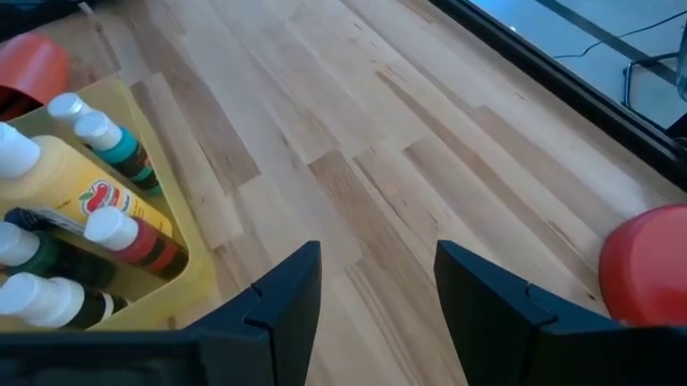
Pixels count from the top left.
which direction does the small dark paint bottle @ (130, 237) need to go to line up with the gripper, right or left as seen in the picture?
right
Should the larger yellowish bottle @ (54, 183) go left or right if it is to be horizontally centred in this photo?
right
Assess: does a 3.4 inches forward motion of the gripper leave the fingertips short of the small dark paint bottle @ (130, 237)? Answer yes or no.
yes
